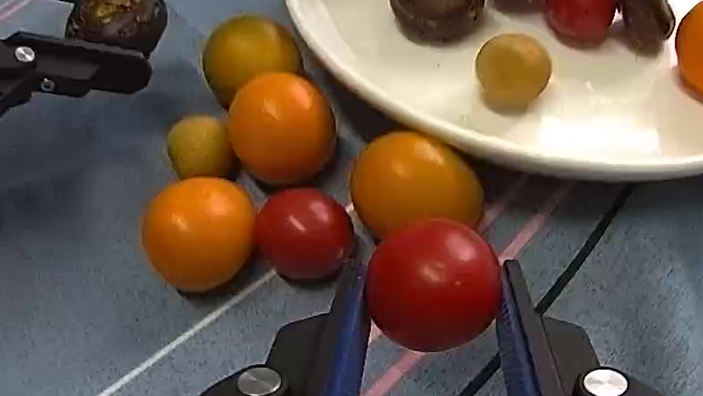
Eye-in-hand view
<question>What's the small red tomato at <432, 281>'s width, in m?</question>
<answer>0.028</answer>
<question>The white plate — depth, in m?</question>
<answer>0.213</answer>
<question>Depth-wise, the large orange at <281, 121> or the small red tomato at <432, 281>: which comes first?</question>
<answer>small red tomato</answer>
